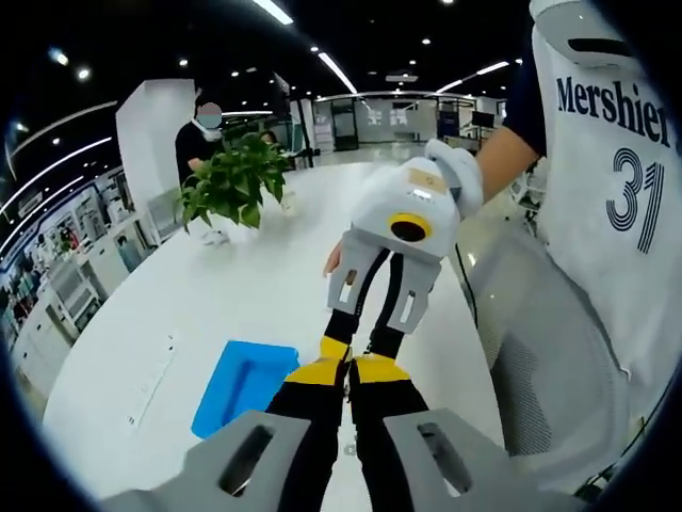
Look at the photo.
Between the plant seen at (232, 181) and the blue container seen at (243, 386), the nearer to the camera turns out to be the blue container.
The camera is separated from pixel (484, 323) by 347 mm.
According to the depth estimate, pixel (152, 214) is 1669 mm from the camera.
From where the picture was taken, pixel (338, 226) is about 721 mm away.
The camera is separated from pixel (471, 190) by 128 mm.
